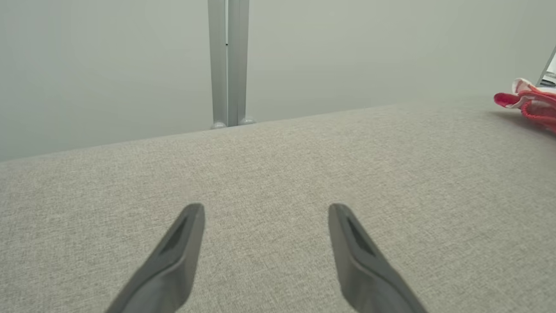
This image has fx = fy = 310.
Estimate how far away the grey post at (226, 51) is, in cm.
61.2
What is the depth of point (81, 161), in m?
0.280
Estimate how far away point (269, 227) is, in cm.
20.6
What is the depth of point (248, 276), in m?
0.174
